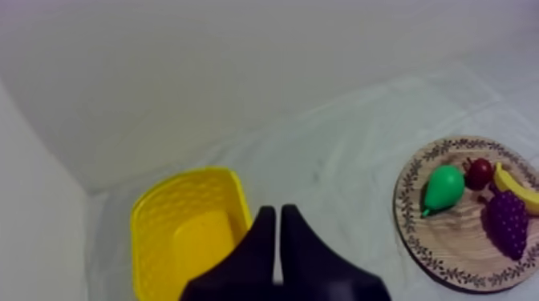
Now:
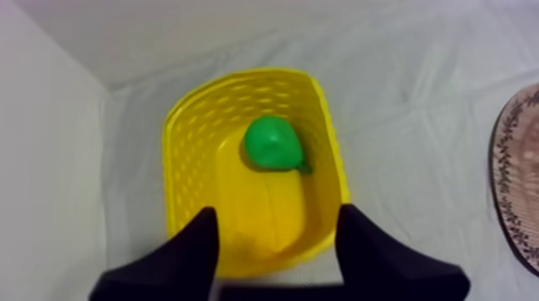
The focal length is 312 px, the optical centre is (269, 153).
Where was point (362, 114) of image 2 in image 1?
[283, 198]
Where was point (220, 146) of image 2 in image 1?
[176, 233]
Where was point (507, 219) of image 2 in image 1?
[417, 252]
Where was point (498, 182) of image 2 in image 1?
[403, 226]
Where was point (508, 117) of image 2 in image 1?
[407, 174]
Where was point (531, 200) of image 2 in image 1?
[440, 233]
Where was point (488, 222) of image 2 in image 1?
[399, 259]
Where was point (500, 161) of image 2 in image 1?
[403, 209]
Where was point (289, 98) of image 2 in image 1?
[221, 191]
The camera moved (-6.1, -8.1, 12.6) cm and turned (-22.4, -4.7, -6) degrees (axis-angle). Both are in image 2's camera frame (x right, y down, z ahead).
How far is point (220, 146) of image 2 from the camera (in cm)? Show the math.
In image 1: (176, 233)
Lens distortion: too large to triangulate
Estimated depth ≈ 46.7 cm
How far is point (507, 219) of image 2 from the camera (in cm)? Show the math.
In image 1: (417, 252)
Lens distortion: too large to triangulate
Estimated depth ≈ 32.2 cm
